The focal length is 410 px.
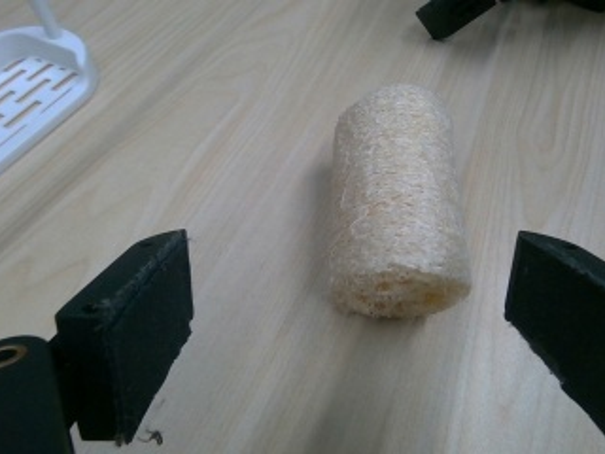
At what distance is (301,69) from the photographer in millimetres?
240

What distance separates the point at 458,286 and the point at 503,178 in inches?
3.78

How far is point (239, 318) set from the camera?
157 mm

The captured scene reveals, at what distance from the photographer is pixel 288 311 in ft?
0.520

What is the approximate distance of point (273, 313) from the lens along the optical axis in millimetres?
158

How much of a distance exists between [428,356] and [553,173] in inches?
4.65

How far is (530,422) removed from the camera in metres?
0.138

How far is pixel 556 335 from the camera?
0.262 ft

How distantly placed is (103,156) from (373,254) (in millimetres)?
147

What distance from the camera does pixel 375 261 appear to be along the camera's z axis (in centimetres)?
12.0

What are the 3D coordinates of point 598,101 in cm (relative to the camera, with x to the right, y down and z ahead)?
(16.9, -7.2, 22.8)

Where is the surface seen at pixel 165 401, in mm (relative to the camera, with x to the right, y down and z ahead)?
(-47, 60, 141)

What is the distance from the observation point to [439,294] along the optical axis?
0.131m

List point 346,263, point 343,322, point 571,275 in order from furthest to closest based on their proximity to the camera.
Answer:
point 343,322, point 346,263, point 571,275

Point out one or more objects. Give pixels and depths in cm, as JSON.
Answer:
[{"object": "pale loofah roll", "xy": [396, 203], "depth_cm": 12.8}]

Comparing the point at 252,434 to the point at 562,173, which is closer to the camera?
the point at 252,434

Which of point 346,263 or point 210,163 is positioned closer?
point 346,263

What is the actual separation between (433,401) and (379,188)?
0.252 ft
